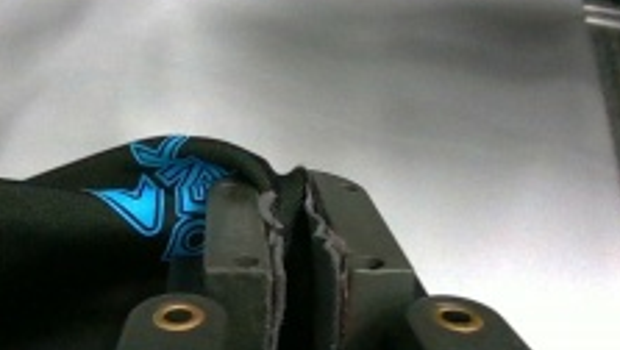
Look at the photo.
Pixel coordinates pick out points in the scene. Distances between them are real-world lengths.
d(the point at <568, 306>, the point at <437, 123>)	6.3 cm
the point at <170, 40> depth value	18.8 cm
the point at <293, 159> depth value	17.5 cm
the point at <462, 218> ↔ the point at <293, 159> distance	5.1 cm
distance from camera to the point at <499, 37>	21.6 cm
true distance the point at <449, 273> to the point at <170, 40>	10.8 cm
